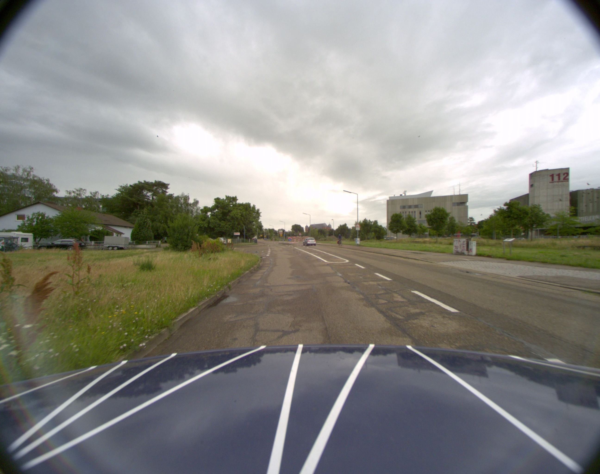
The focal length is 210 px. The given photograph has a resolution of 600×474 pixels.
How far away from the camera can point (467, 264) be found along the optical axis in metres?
11.3

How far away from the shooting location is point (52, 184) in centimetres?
5554

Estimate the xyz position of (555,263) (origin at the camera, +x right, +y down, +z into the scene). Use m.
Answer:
(12.74, 1.20, 10.56)

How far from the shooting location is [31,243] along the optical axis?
96.4ft

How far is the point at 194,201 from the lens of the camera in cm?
7676

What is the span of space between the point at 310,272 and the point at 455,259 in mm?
9966

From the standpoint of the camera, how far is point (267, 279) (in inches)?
343

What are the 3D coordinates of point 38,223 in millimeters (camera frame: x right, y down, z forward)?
(-43307, -2673, 34725)

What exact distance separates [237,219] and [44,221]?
28.9 meters

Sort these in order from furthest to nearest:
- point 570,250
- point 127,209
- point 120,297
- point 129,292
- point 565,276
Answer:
point 127,209 > point 570,250 > point 565,276 > point 129,292 > point 120,297

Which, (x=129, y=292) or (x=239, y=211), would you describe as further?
(x=239, y=211)

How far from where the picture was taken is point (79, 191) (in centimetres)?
7509

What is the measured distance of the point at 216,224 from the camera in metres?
37.5

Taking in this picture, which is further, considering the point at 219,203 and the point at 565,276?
the point at 219,203

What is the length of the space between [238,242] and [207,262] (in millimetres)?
35685

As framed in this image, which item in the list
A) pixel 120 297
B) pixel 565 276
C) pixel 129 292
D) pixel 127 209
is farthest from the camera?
pixel 127 209

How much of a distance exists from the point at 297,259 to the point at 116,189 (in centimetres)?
8529

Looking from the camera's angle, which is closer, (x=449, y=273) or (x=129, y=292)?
(x=129, y=292)

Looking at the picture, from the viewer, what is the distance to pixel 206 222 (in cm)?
3815

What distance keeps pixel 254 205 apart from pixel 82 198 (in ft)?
207

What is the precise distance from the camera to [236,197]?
43.1 m

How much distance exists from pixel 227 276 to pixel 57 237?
47.3 m

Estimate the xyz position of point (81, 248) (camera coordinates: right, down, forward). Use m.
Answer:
(-31.31, 1.27, 30.08)
